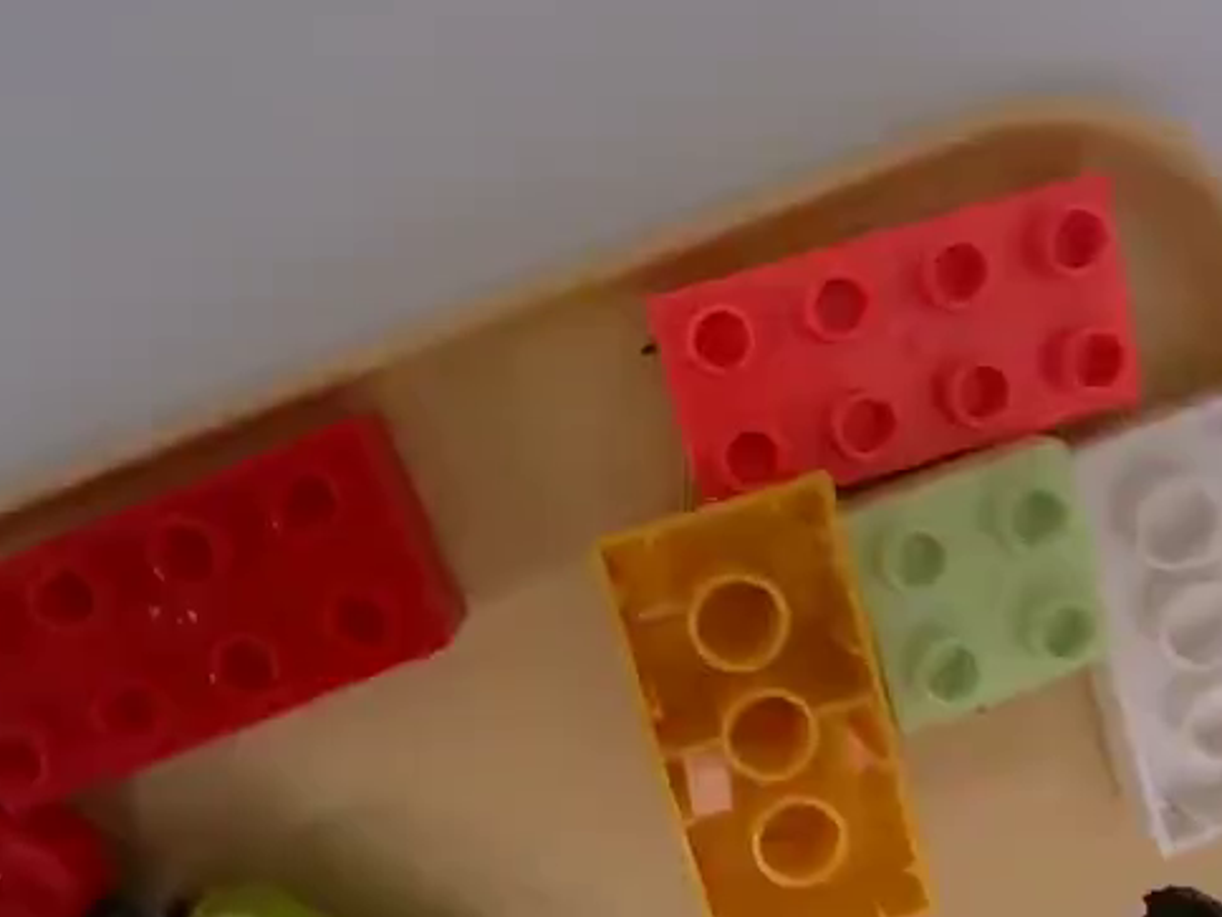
Looking at this photo, which side of the yellow-orange brick at pixel column 768, row 736 holds the smaller pale green brick at pixel column 978, row 584, right or left?
Right
After exchanging the two side halves of this picture, would the left half contain the red brick at pixel column 915, row 329?
Yes
If the smaller pale green brick at pixel column 978, row 584 were pushed toward the right edge of the photo, would it get horizontally farther from the yellow-orange brick at pixel column 768, row 736?
Yes
